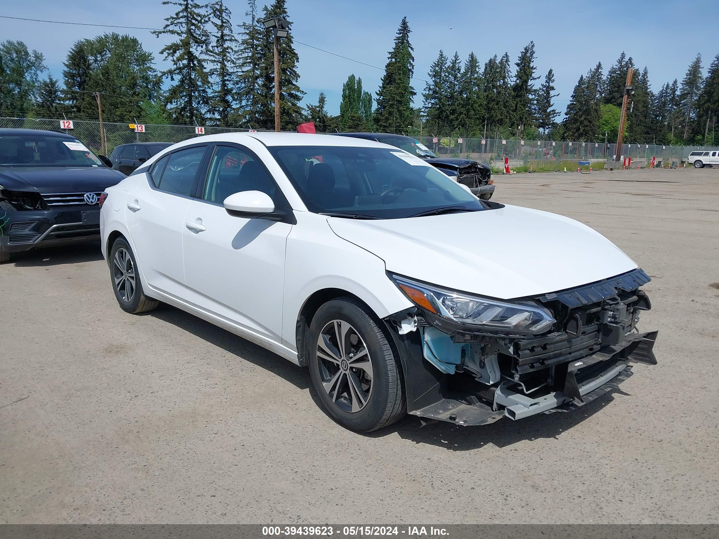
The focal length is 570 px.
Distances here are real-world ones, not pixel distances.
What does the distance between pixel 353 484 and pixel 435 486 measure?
41 centimetres

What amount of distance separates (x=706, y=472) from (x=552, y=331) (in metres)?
1.08

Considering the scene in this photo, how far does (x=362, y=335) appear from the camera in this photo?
10.3ft

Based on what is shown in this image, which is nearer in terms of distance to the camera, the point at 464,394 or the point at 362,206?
the point at 464,394

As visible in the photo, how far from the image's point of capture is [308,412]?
3.66m

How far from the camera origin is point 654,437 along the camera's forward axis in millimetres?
3334

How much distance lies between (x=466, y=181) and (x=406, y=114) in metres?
66.6

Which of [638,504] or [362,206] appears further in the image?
[362,206]

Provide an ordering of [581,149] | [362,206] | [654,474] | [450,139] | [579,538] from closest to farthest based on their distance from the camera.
[579,538]
[654,474]
[362,206]
[450,139]
[581,149]

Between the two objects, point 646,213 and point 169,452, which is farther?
point 646,213

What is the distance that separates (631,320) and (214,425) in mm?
2617

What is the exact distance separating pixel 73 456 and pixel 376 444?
1.68m

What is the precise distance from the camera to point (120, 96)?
7725 centimetres

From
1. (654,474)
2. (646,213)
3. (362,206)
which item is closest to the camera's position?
(654,474)

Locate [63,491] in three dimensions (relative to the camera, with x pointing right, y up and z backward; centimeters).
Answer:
(-147, -110, -284)

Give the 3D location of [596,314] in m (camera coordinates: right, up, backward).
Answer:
(1.31, -0.25, -3.17)

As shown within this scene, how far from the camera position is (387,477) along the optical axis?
2.95m

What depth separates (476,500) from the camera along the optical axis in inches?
108

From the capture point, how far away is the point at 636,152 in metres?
62.3

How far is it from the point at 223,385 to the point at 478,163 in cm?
1186

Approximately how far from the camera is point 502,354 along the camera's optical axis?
3039 mm

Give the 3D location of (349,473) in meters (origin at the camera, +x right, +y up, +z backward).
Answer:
(-0.05, -1.06, -2.98)

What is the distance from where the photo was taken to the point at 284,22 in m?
21.2
